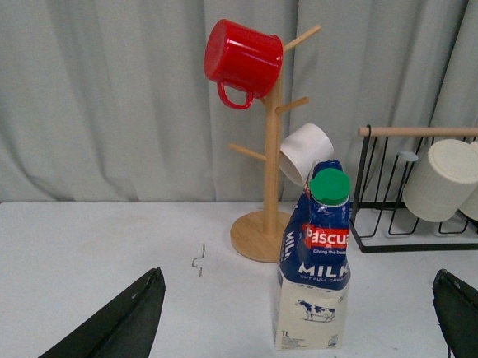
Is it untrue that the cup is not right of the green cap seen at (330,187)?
no

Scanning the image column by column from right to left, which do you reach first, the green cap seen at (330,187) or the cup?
the green cap

